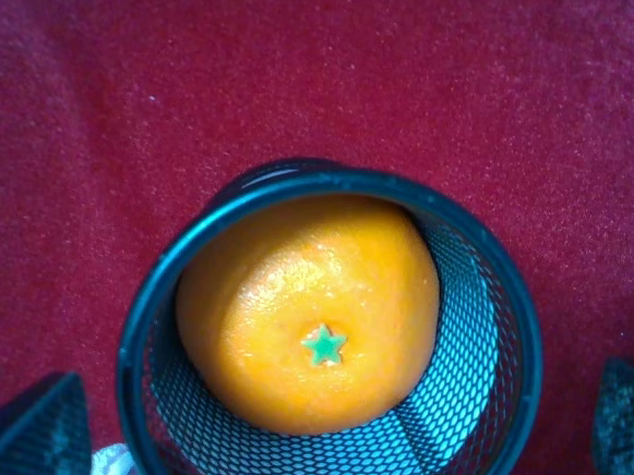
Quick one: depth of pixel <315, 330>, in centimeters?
16.4

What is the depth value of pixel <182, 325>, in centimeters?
17.3

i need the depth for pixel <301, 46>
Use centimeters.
22.0

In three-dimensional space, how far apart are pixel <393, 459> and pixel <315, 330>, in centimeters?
3.8

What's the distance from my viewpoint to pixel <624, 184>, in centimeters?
24.3

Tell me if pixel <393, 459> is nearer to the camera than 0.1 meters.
nope

